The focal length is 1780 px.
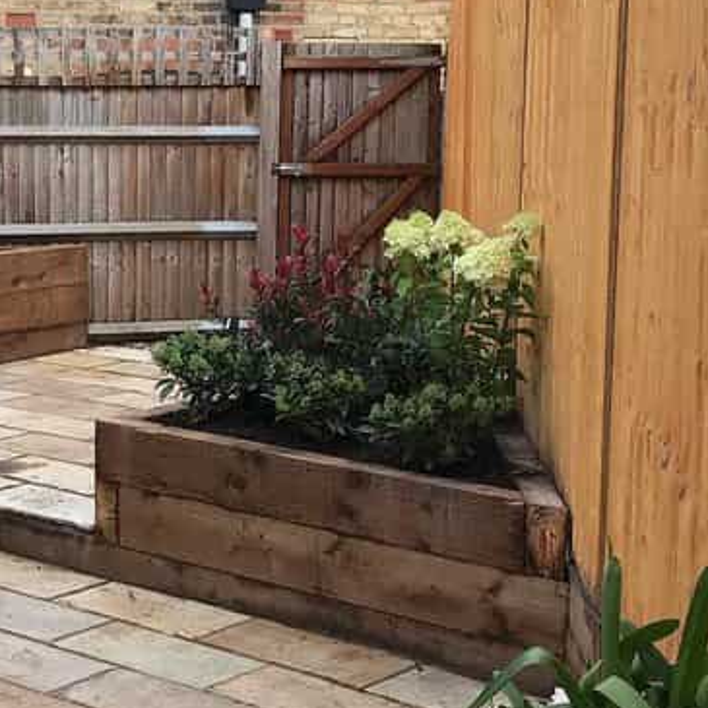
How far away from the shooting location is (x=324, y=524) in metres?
5.57

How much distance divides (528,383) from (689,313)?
2402mm

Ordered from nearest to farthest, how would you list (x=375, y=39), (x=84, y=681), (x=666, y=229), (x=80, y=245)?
(x=666, y=229) → (x=84, y=681) → (x=80, y=245) → (x=375, y=39)

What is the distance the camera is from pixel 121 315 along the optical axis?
416 inches

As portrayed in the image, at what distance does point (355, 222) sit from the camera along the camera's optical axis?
34.7 feet

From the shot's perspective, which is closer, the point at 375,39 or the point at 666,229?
the point at 666,229

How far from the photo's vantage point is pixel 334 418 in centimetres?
583

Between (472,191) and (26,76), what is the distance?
10.8ft

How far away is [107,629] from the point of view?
5.61m

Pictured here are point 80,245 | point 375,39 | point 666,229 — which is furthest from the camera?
point 375,39

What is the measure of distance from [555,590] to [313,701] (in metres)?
0.75

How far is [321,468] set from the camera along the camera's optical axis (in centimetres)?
556

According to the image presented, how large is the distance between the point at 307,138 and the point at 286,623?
528 cm

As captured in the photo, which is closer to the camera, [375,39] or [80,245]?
[80,245]

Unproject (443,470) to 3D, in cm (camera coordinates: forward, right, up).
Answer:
(554, 27, -36)

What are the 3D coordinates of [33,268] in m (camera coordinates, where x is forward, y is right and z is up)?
(9.92, -1.80, 0.48)

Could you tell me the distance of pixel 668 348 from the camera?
150 inches

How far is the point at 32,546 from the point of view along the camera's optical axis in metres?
6.38

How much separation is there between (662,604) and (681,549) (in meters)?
0.25

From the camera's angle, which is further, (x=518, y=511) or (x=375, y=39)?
(x=375, y=39)

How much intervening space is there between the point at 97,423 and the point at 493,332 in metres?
1.39

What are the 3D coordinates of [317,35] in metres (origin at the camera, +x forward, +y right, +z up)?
(14.28, -0.30, 2.54)

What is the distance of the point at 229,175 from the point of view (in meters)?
10.5
